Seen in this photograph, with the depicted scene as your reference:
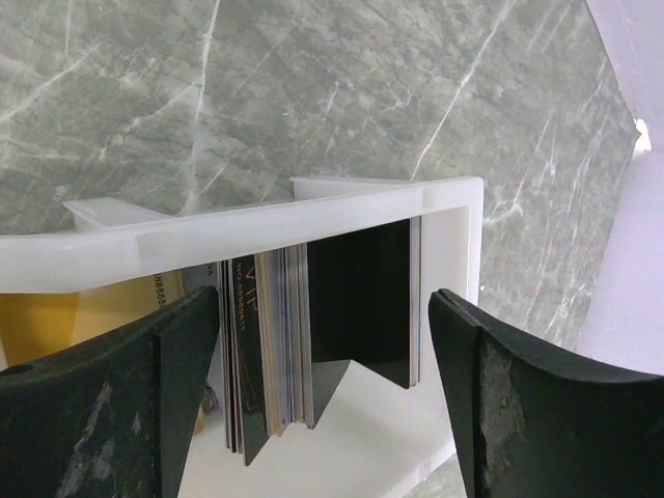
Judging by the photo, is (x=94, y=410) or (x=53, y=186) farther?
(x=53, y=186)

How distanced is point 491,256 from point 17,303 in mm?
301

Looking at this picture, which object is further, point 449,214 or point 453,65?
point 453,65

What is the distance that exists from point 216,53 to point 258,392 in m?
0.132

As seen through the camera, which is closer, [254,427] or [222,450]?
[254,427]

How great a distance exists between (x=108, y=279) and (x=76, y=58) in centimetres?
9.8

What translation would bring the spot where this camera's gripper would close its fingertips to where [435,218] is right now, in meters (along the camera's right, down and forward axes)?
(0.039, -0.027, 0.005)

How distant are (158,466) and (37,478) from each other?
1.49 inches

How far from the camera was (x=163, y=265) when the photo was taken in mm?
82

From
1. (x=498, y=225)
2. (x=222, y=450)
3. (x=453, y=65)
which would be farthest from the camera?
(x=498, y=225)

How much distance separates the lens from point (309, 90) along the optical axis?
0.634ft

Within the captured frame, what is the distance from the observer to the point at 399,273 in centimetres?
16.1

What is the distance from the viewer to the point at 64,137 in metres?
0.135

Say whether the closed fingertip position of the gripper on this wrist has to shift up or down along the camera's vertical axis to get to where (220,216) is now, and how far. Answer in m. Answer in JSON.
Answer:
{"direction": "up", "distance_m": 0.023}

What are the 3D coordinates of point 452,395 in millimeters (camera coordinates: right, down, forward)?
(32, 43, 117)

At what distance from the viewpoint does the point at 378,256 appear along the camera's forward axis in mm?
164

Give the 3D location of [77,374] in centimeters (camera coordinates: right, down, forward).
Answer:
(-4.5, 2.2, 7.0)

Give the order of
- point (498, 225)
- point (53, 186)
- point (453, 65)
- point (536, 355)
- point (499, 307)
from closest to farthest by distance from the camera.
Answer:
1. point (536, 355)
2. point (53, 186)
3. point (453, 65)
4. point (498, 225)
5. point (499, 307)

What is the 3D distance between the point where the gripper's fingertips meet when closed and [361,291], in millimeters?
25

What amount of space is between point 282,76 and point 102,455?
6.27 inches

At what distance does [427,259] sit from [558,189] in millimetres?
296

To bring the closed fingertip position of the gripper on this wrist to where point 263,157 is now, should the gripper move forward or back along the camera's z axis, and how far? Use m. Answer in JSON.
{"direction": "forward", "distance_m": 0.034}

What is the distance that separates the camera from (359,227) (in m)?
0.110

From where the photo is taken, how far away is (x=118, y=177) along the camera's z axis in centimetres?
14.7

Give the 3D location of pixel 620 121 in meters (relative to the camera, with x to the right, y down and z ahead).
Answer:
(0.328, -0.145, 0.471)

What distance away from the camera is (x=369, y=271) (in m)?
0.167

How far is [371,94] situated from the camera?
0.717ft
